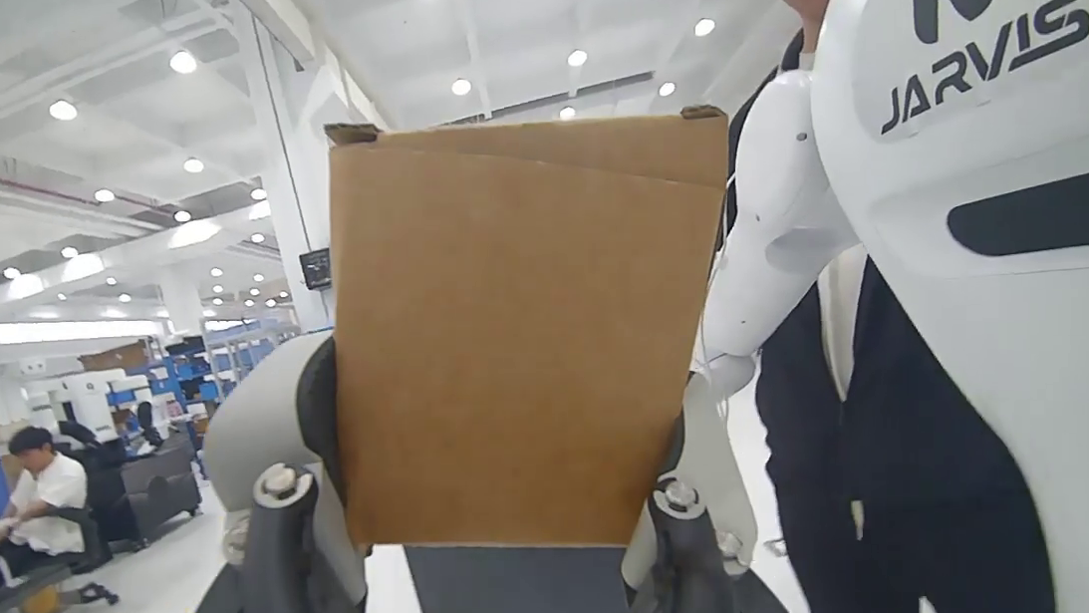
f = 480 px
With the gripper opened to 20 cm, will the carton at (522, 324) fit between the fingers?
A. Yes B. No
A

